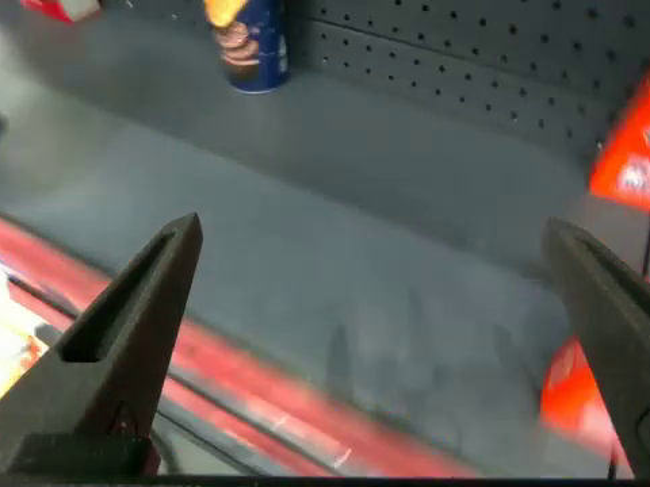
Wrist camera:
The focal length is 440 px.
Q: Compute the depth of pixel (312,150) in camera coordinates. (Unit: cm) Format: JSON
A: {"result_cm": 40.6}
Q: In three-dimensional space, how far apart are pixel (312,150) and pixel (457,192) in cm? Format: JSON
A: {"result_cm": 13.5}
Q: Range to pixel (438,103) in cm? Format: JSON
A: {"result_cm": 43.5}
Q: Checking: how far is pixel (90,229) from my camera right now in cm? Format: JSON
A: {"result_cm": 36.5}
